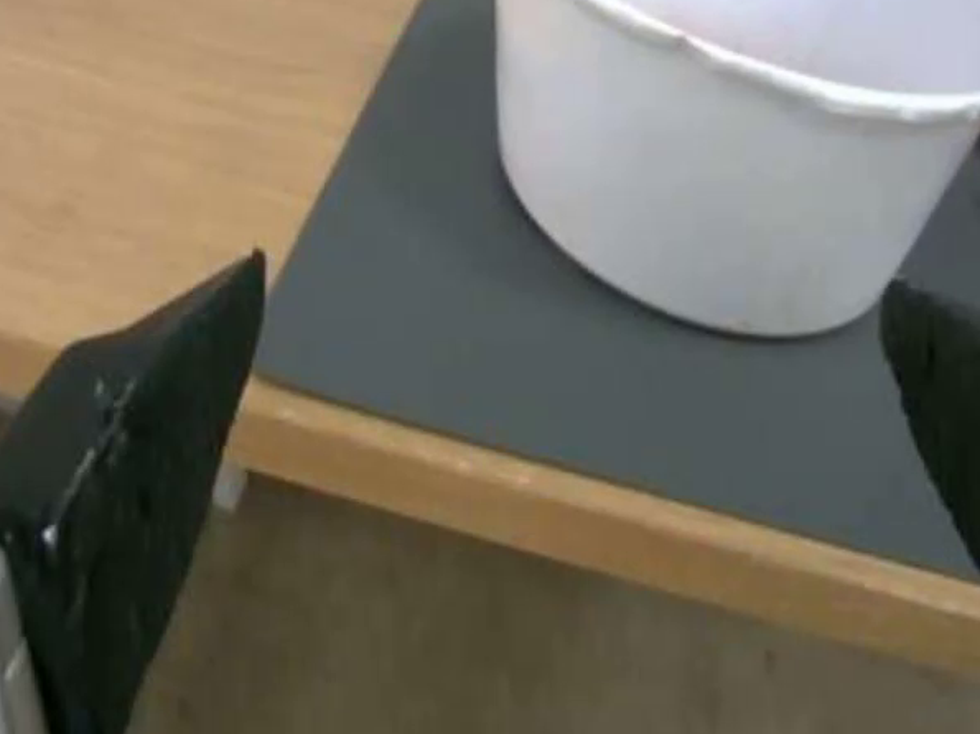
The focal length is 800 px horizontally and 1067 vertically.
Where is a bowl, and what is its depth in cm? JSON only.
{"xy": [742, 102], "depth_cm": 26.1}
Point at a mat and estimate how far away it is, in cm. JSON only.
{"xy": [509, 367], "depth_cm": 29.4}
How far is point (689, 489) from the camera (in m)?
0.270
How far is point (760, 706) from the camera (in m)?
1.094
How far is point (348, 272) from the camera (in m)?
0.314
